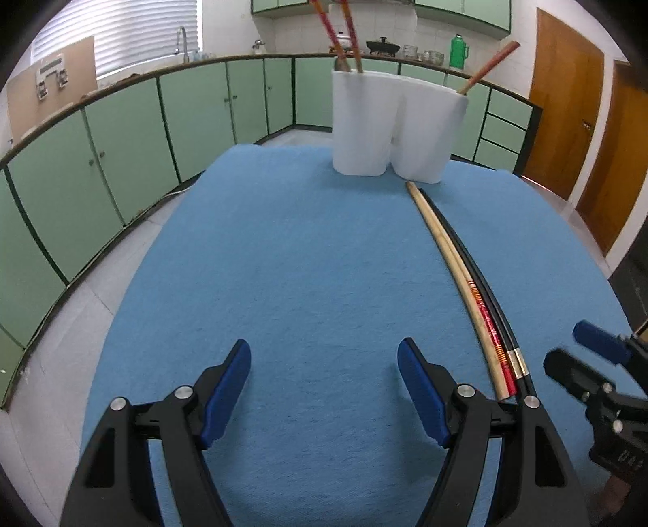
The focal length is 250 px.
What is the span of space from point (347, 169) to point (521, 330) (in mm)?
237

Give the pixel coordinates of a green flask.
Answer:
[457,50]

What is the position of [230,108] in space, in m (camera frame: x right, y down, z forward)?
(-0.611, -1.102, 1.280)

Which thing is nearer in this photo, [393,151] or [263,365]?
[263,365]

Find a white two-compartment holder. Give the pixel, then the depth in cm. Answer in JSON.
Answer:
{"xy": [394, 125], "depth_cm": 22.1}

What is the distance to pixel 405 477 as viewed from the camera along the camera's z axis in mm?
85

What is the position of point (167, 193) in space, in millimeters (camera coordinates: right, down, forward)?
(-899, -473, 1166)

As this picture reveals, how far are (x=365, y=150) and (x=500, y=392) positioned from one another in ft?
0.826

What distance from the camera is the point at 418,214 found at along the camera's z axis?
225mm

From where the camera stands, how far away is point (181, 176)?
1.216m

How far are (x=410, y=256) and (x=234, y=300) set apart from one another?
0.133 m

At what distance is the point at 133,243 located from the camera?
963mm

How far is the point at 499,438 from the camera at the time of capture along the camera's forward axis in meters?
0.090

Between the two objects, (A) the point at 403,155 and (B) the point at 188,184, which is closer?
(A) the point at 403,155

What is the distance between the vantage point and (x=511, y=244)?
0.668ft

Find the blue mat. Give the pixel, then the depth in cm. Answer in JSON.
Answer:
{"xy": [304, 283], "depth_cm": 16.4}

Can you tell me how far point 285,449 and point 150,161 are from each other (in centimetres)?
142.2

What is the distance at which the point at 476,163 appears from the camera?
1.617 metres

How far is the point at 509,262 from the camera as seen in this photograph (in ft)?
0.607

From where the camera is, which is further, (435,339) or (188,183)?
(188,183)
